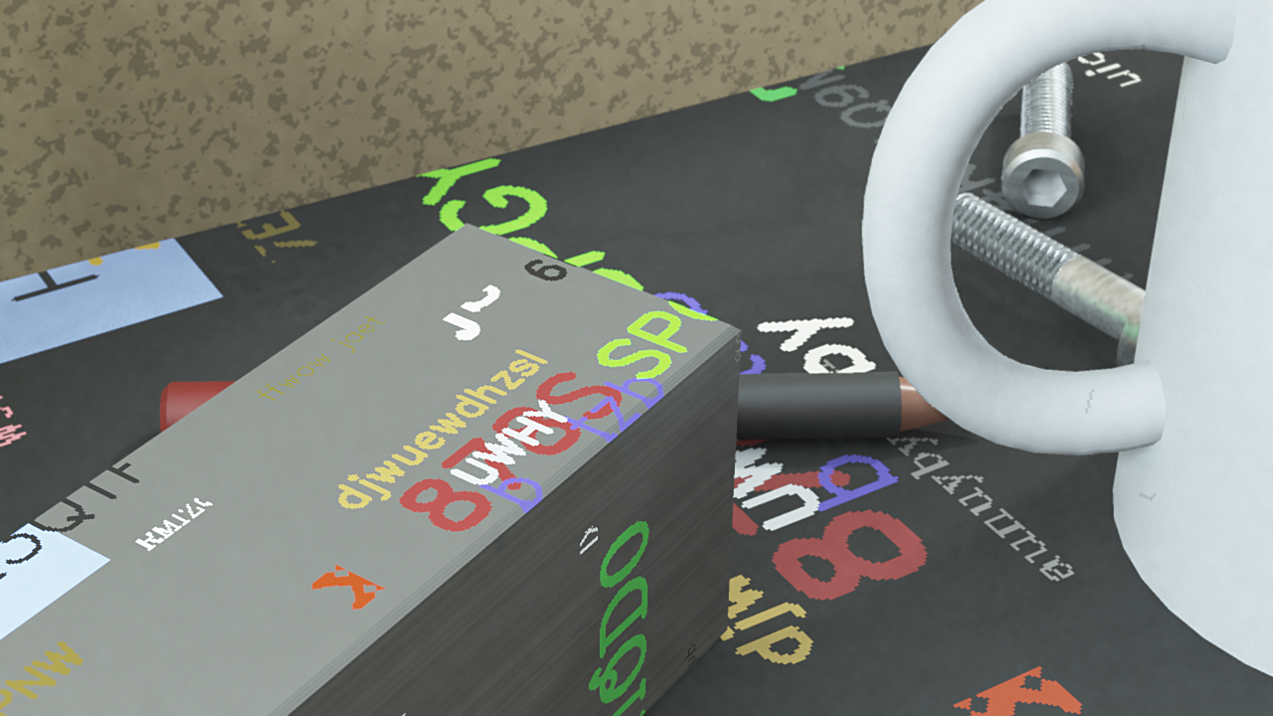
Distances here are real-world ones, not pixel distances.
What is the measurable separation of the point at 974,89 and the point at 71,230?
0.496 ft

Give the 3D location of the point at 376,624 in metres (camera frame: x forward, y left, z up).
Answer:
(0.208, 0.023, -0.024)

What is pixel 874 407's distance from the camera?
0.988 ft

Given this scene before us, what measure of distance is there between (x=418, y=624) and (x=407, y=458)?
0.021 meters

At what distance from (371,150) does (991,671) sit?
5.41 inches

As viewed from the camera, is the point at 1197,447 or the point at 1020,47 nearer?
the point at 1020,47

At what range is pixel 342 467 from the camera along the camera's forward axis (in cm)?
22.7

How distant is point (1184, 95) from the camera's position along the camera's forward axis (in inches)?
10.19

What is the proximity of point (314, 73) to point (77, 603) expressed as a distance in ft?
0.487

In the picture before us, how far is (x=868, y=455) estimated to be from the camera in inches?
11.95

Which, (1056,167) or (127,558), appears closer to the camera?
(127,558)

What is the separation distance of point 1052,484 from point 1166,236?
4.5cm

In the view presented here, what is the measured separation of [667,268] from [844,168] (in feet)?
0.136

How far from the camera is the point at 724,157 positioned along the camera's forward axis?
0.368 meters

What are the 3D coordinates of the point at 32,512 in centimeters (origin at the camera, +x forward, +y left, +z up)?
(29.2, 7.6, -2.0)

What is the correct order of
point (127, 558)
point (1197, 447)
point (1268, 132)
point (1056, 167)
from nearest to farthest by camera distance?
point (127, 558)
point (1268, 132)
point (1197, 447)
point (1056, 167)

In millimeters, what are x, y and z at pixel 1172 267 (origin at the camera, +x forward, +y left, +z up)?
(265, -62, 10)

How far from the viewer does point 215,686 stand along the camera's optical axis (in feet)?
0.659

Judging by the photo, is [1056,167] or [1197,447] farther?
[1056,167]

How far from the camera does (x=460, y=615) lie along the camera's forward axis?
219 mm

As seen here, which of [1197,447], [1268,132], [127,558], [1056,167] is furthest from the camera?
[1056,167]

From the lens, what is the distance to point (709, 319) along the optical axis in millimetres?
249

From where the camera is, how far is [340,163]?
1.161ft
